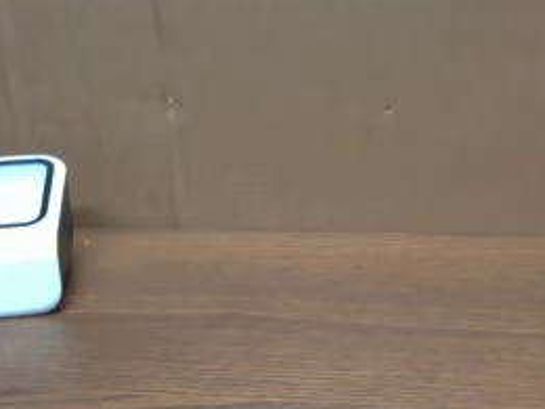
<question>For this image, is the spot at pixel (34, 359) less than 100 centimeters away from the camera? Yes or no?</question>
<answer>Yes</answer>
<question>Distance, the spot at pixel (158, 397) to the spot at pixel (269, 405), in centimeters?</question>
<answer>6.9 centimeters</answer>
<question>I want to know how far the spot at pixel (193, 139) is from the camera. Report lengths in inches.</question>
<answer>24.6 inches</answer>
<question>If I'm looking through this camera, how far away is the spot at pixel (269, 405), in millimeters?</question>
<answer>400 millimeters</answer>
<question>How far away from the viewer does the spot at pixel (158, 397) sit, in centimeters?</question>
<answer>41.1 centimeters</answer>
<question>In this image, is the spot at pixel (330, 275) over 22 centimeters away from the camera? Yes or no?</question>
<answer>Yes</answer>
